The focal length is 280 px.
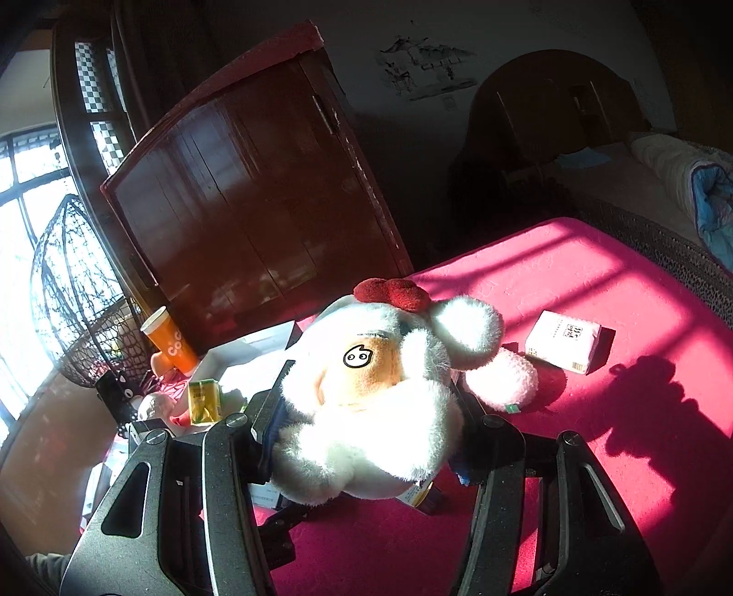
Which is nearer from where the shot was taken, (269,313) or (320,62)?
(320,62)

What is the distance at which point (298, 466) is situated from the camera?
0.233 feet

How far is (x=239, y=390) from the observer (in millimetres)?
453

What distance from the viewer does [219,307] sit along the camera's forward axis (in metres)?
0.581

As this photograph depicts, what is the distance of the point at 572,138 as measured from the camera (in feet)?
4.111

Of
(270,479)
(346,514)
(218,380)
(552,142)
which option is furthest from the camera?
(552,142)

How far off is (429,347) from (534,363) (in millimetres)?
228

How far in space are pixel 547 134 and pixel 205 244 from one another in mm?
1907

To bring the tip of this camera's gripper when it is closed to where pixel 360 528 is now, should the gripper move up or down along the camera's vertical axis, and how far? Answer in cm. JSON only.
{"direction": "down", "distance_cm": 16.8}

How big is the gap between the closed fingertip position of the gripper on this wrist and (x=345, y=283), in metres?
0.420

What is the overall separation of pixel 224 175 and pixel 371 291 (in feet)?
1.515

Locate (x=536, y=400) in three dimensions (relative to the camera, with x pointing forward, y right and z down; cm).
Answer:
(21.8, 16.3, 9.5)

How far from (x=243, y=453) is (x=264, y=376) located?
422 mm

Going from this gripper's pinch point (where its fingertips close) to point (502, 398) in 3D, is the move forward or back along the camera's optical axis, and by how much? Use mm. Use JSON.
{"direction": "forward", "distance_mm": 81}

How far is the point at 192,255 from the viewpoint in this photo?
51.6cm

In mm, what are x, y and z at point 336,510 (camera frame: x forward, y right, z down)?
(215, -25, 202)

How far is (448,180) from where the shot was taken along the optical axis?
163.1 cm

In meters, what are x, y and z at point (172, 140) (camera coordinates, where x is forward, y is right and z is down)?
(0.388, -0.368, -0.306)

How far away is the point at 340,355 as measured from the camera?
0.299ft

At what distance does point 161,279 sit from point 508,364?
696 mm

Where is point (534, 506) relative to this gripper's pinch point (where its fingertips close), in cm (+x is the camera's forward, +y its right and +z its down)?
(1.1, 12.9, 12.1)

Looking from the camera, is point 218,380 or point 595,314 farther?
point 218,380

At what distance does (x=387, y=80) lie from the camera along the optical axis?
1.331 m

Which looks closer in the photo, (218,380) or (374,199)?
(374,199)

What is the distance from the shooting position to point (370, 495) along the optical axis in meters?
0.077

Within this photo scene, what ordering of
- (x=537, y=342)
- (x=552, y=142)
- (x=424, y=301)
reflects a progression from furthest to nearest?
(x=552, y=142), (x=537, y=342), (x=424, y=301)

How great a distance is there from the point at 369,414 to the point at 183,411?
527 mm
